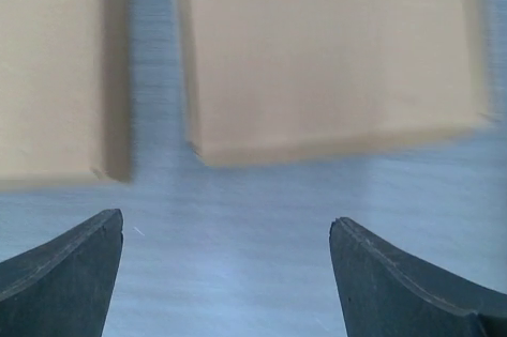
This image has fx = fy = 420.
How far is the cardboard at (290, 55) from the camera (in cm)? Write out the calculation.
Physical size ≈ 19.7 cm
Endpoints: (184, 68), (483, 33)
Size in pixels = √((483 − 184)² + (68 − 33)²) = 301 px
Depth = focal length × physical size / size in pixels = 420 × 19.7 / 301 = 27.5 cm
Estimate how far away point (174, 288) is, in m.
0.316
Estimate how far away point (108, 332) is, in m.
0.320
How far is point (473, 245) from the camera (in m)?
0.298
